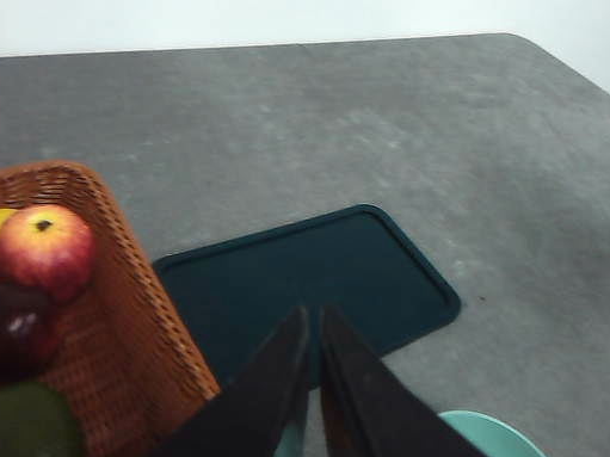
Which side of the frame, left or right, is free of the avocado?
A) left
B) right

B)

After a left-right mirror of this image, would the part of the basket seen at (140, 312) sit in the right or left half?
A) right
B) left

A)

